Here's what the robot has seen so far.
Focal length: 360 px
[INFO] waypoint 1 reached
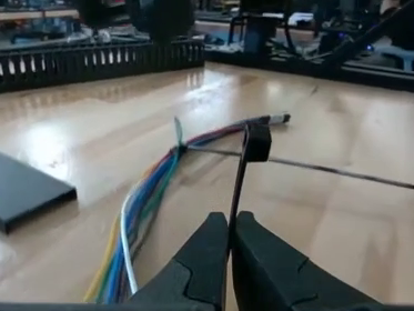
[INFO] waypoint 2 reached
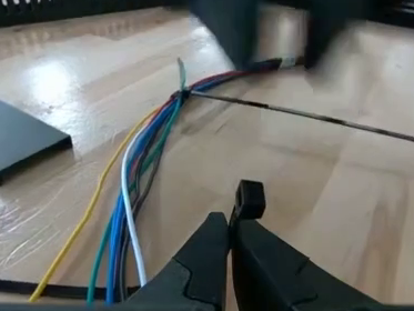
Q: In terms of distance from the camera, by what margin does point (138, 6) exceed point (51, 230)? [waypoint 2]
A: 36.1 centimetres
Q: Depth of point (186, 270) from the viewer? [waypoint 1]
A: 6.8 centimetres
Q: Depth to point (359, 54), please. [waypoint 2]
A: 42.4 centimetres
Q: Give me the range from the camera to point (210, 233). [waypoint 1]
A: 8.7 centimetres
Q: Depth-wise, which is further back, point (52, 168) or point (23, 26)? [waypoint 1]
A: Point (23, 26)
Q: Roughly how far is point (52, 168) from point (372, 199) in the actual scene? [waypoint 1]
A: 23.8 centimetres
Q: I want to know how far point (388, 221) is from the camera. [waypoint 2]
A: 19.1 centimetres
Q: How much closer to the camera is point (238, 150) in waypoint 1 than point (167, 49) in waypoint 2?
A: 6.5 centimetres
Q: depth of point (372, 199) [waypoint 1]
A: 26.1 centimetres
